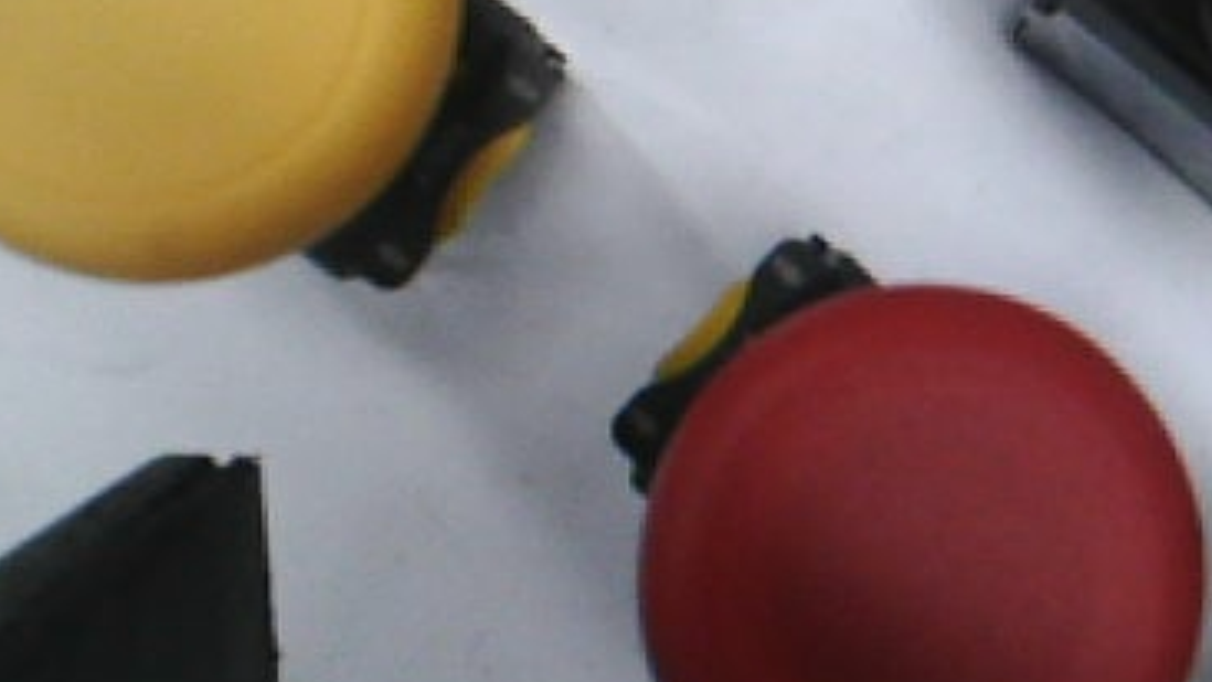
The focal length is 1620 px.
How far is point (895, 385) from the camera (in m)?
0.109
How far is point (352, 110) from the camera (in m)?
0.105
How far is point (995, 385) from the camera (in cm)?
11.0
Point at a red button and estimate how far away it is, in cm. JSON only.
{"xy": [925, 544], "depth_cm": 10.8}
